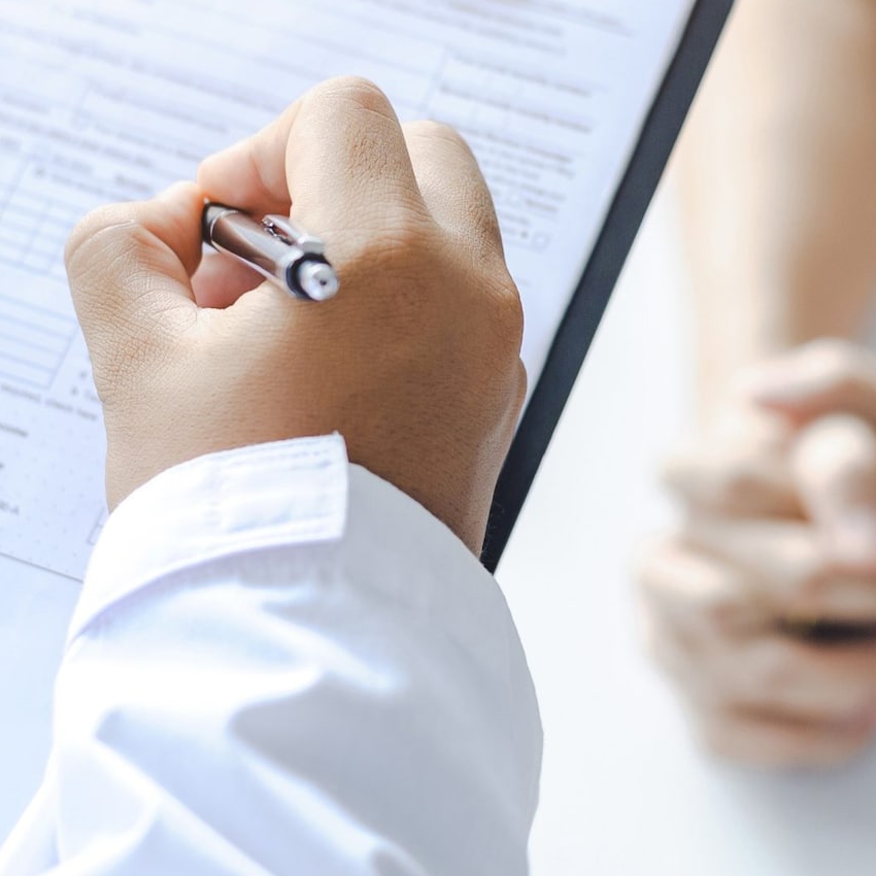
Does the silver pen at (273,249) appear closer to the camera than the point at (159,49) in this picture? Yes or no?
yes
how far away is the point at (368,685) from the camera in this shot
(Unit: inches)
12.1 in
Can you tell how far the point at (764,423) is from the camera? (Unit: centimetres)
51.9 cm
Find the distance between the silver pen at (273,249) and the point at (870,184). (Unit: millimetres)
320 mm
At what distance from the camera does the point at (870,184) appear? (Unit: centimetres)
59.6 cm
